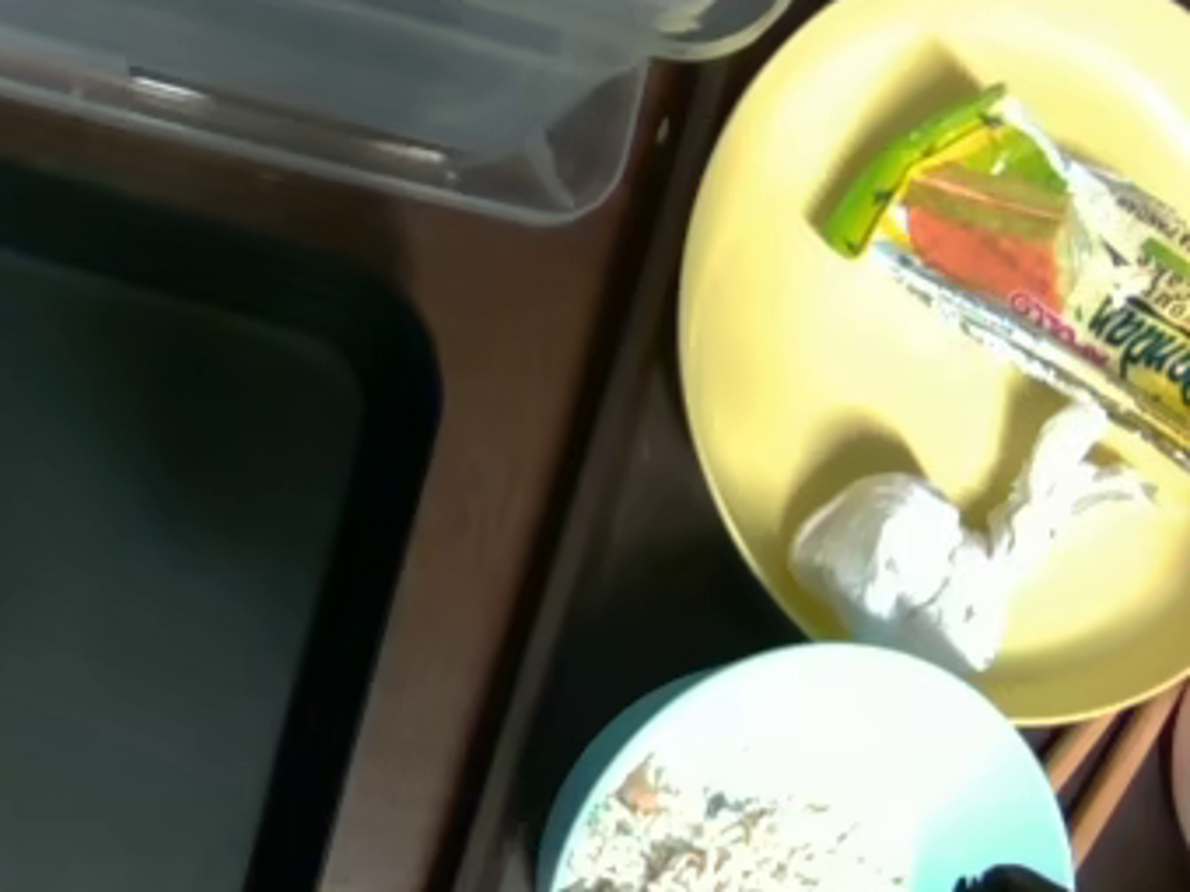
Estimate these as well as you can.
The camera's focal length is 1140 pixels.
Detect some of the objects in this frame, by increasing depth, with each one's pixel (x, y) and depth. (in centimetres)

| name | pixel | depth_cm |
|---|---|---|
| crumpled white tissue | [901, 564] | 25.2 |
| wooden chopsticks | [1139, 729] | 29.8 |

